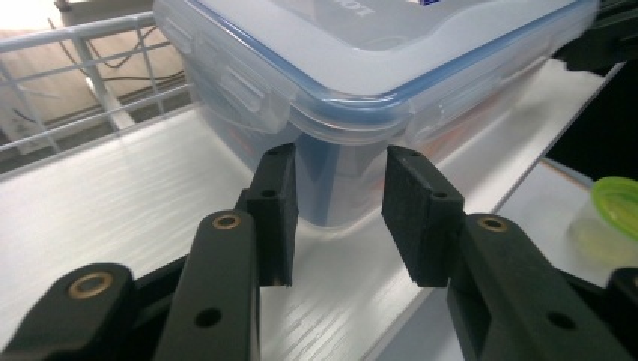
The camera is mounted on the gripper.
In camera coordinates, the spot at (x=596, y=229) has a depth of 37 cm.
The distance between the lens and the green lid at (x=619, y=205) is 38 cm.
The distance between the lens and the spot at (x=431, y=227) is 8 cm.
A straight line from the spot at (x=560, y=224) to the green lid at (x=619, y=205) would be 6 cm long.
